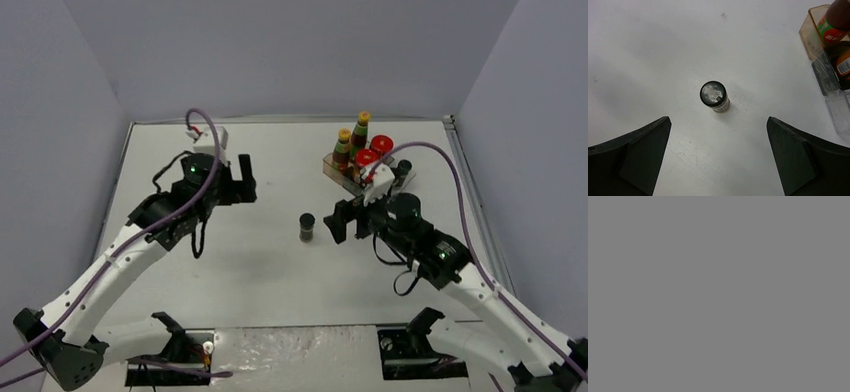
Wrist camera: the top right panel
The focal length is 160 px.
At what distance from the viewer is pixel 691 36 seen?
0.385 m

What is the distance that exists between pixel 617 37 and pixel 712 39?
252 millimetres

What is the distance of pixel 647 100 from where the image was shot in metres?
0.366

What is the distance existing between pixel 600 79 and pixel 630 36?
132 mm

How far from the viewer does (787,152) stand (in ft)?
0.339

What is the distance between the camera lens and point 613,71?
0.395 m

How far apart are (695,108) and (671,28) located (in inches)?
8.42

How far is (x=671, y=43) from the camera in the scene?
15.30 inches

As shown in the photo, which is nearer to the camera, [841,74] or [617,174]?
[617,174]

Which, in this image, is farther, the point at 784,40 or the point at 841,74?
the point at 784,40

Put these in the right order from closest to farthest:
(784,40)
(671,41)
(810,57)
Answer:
(810,57) < (784,40) < (671,41)

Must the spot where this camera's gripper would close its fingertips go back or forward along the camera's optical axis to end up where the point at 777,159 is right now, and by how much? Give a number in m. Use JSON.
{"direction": "back", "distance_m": 0.028}

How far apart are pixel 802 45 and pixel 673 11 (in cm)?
32.2

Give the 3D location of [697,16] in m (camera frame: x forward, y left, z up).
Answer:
(0.395, 0.050, 0.201)

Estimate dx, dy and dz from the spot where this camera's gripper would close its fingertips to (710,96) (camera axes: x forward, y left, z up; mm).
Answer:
(91, 11, 21)

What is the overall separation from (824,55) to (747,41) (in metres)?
0.157

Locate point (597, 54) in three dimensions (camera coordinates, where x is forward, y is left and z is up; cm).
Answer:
(41.2, 30.9, 11.2)

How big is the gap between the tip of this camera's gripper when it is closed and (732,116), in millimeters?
188

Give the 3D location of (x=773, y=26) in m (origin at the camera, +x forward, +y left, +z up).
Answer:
(0.363, -0.126, 0.160)

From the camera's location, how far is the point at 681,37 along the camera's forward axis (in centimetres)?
38.9

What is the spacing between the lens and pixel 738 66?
0.354 meters

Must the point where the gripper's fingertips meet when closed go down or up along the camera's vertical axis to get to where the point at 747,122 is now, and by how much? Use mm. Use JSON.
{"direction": "down", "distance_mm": 31}

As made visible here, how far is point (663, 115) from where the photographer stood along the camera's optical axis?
0.354m

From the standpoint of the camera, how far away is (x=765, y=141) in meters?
0.315

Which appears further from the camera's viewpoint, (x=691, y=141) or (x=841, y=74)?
(x=691, y=141)

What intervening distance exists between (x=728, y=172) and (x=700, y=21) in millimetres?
345

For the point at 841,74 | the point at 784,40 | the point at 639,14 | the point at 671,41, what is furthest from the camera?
the point at 639,14
